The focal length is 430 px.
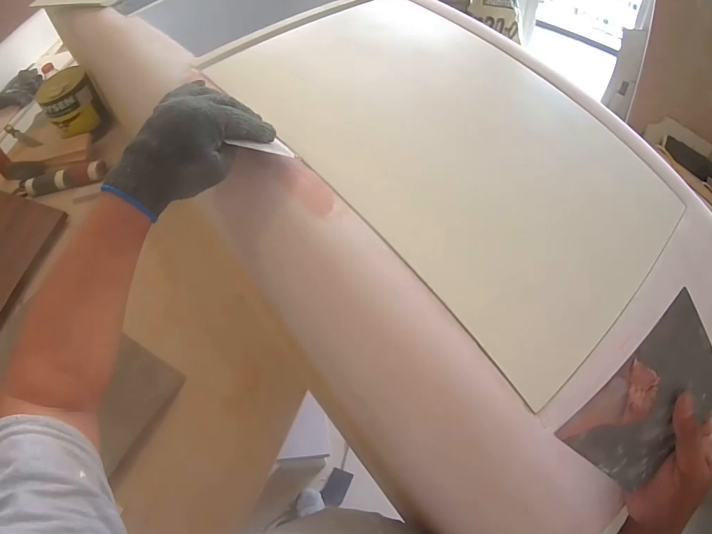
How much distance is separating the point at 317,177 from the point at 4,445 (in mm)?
369

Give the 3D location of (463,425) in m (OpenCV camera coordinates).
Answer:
(0.091, 0.124, 0.323)

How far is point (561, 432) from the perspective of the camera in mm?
272

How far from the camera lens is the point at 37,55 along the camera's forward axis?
1893 millimetres

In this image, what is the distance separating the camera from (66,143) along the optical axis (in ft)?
3.090

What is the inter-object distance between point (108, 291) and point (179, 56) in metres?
0.419

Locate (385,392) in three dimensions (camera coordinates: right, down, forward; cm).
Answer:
(2.8, 10.7, 36.0)

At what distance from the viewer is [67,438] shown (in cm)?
24.4

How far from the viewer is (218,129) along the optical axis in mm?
354

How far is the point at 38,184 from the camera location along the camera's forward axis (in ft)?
2.925

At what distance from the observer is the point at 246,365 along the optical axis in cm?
73.7

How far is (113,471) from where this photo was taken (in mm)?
595

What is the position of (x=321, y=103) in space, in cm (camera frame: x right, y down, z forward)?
(-3.4, -19.4, 48.5)

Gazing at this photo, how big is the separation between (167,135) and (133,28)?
48.0 centimetres

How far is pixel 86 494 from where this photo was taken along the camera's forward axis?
0.719 feet
